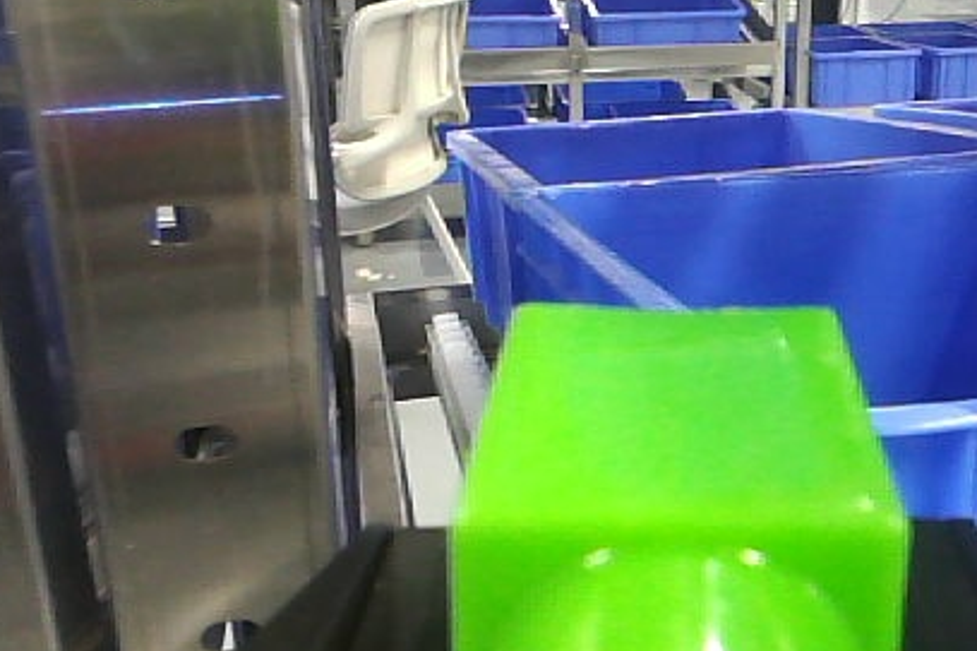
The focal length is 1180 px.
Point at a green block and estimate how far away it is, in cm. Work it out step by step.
Pixel: (668, 460)
Endpoints: (452, 596), (903, 596)
Span in pixels = 903 − 452 = 451 px
True span ≈ 3.3 cm
Distance from the camera = focal length × true span ÷ span in pixels = 1180 × 3.3 ÷ 451 = 8.6 cm
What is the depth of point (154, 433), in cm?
24.6
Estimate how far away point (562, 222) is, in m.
0.439
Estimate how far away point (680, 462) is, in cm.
9.2
